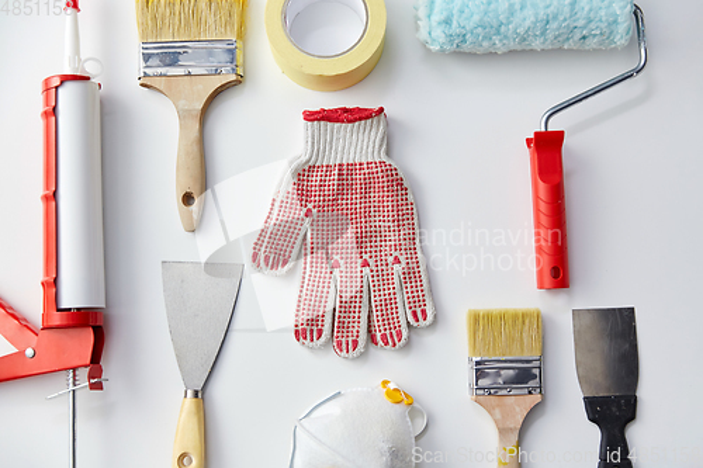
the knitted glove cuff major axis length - 76 millimeters
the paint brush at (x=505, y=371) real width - 66 millimeters
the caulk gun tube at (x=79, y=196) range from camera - 817 millimeters
